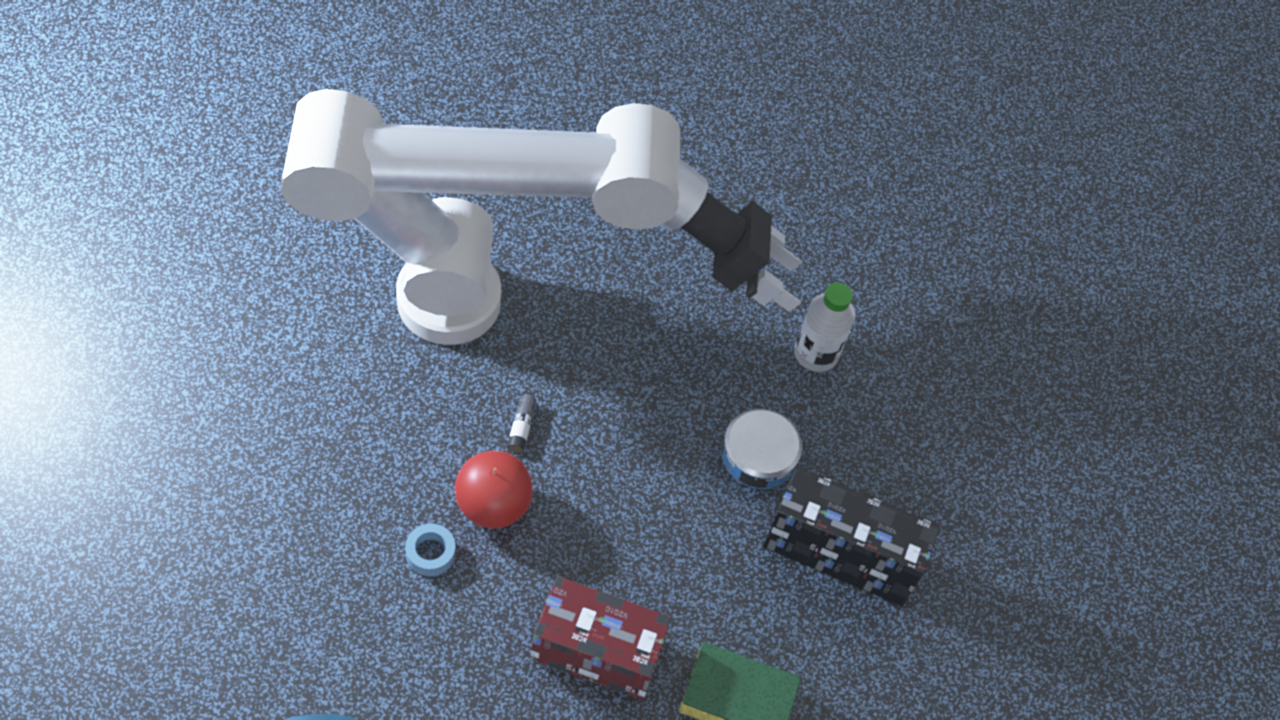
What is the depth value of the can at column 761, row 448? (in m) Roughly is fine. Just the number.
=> 1.7
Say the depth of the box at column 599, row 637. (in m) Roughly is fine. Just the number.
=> 1.5
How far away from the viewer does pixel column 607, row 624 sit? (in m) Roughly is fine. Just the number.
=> 1.5
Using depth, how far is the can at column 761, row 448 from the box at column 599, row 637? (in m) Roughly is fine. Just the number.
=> 0.3
